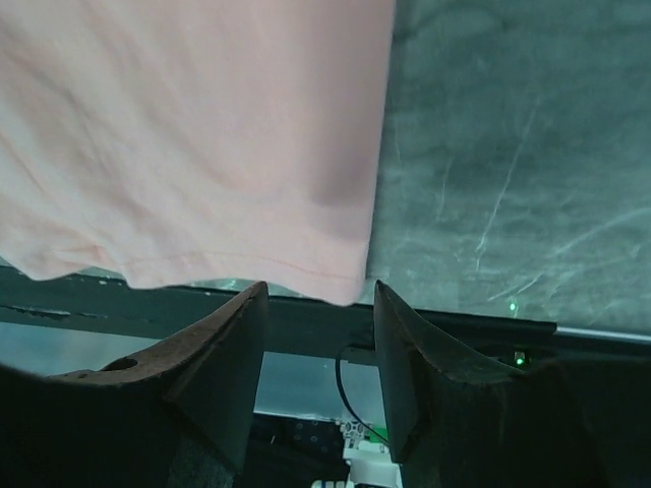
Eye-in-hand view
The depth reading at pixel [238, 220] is 196 mm.
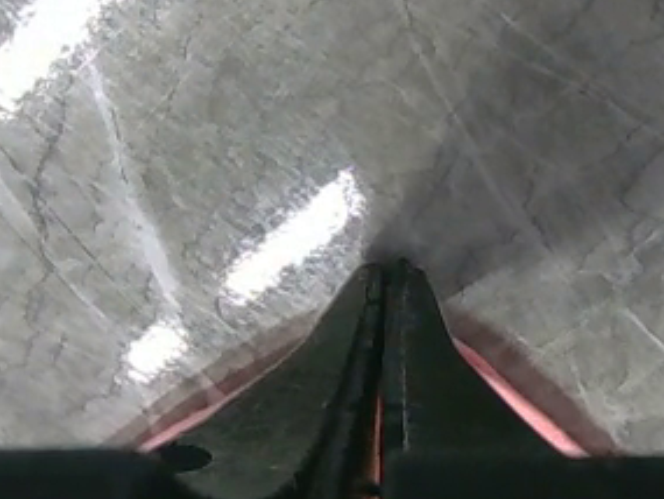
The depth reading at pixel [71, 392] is 182 mm.
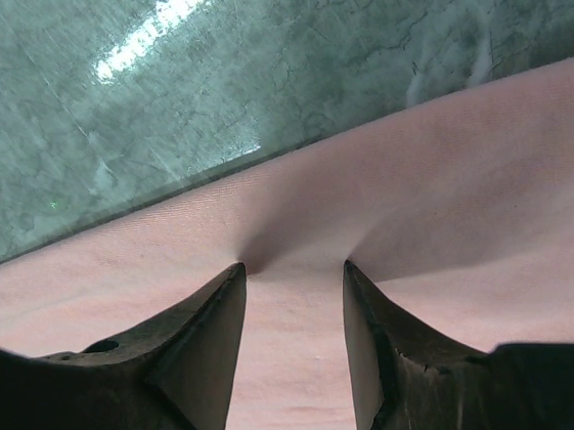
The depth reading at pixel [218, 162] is 129 mm.
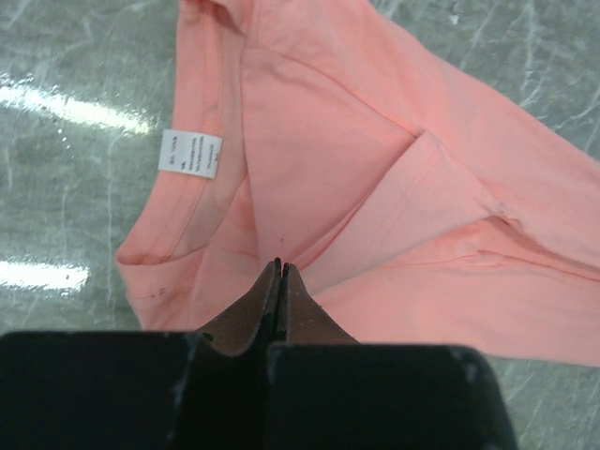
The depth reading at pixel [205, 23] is 210 mm.
